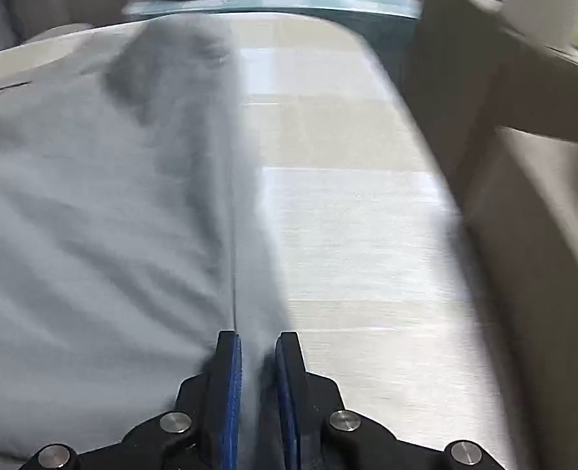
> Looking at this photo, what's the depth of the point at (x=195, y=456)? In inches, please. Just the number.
2.7
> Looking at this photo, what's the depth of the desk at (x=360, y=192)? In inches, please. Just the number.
7.0
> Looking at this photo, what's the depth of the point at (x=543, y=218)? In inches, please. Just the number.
4.7
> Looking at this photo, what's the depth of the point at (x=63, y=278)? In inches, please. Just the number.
5.2
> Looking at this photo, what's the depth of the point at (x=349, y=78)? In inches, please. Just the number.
10.3
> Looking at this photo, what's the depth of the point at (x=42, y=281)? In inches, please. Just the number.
5.1
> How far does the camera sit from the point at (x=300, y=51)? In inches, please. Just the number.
11.5
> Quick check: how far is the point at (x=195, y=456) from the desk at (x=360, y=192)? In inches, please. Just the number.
5.4
